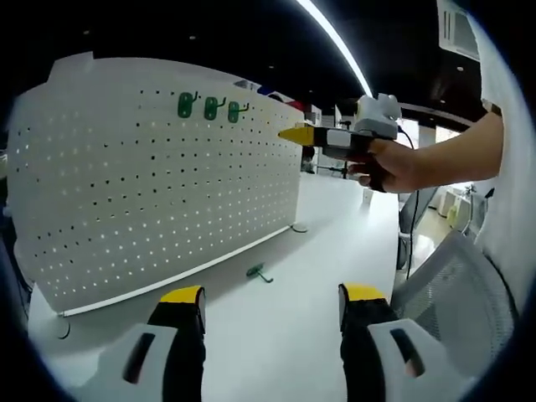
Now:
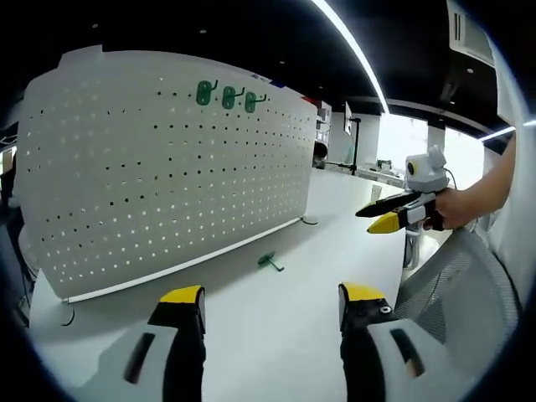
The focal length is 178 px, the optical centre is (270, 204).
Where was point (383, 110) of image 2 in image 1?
hidden
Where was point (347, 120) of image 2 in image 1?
[337, 123]
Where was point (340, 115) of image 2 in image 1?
[330, 118]
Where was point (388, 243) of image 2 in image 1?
[380, 246]
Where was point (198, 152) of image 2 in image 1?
[182, 166]
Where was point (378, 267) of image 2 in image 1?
[369, 274]
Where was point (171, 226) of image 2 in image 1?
[158, 241]
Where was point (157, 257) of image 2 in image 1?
[146, 272]
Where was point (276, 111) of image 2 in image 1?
[261, 120]
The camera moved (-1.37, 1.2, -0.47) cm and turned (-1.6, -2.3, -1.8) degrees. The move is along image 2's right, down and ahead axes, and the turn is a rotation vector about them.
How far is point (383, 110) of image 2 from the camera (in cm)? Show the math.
In image 1: hidden, so can't triangulate
Estimated depth ~ 422.9 cm
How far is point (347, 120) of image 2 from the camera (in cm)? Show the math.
In image 1: (337, 123)
Lens distortion: too large to triangulate
Estimated depth ~ 182.3 cm
